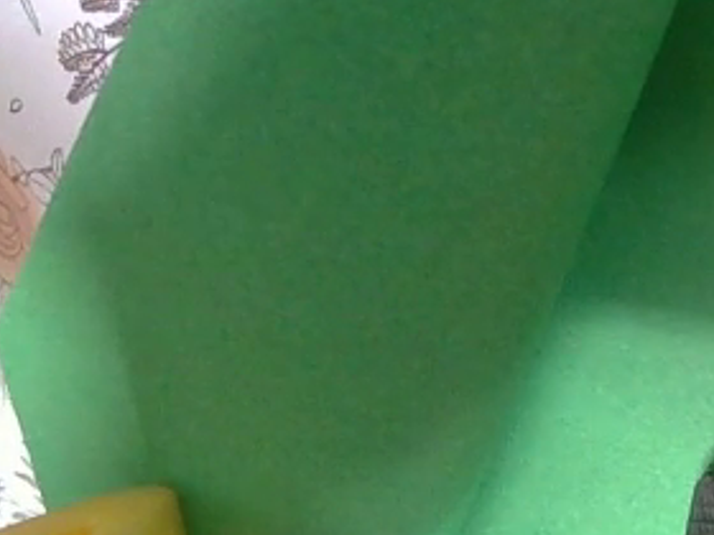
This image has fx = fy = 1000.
**How far away does the spot at [258, 87] sit from the point where this was shot?**
2.9 inches

**How far away does the spot at [243, 459] sit from the point where this was shot?**
3.5 inches

**How far away does the spot at [98, 278] sit from the point where this was shot?**
3.4 inches

